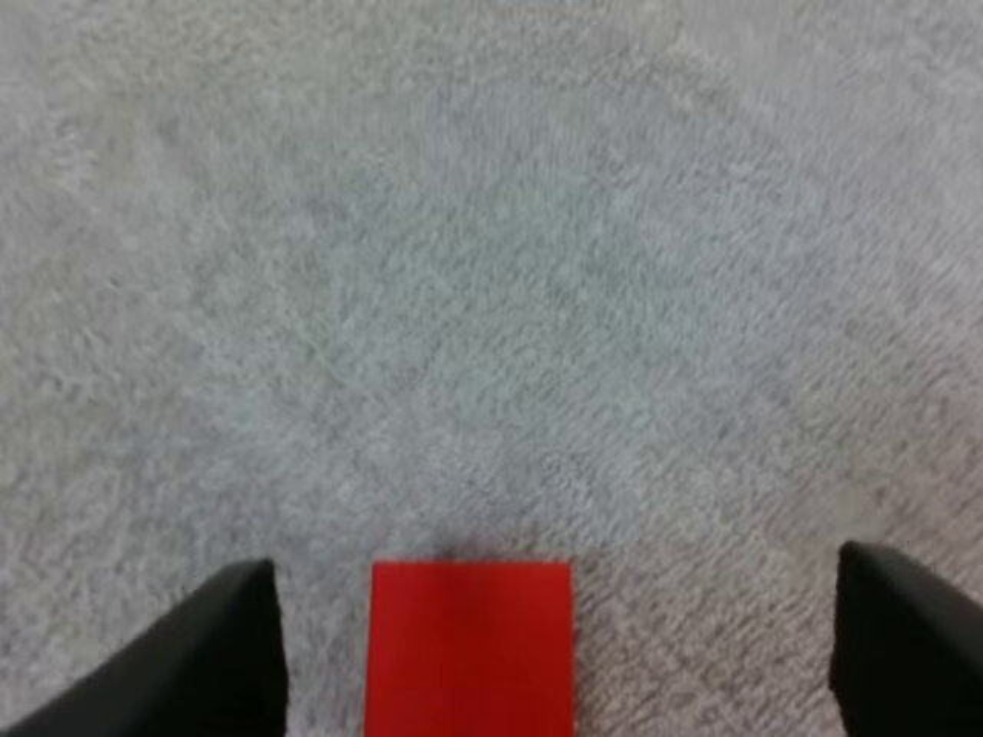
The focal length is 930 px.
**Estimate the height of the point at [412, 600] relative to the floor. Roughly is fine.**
32 mm

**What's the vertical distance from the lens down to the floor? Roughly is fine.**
205 mm

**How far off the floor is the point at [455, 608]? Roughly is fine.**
32 mm

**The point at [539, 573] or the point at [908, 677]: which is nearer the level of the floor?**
The point at [539, 573]

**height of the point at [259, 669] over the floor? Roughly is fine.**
99 mm

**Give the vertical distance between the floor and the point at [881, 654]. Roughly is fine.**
102 mm

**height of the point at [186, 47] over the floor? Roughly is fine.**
0 mm

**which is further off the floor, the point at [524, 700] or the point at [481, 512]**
The point at [524, 700]

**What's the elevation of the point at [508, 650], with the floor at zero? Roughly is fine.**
32 mm

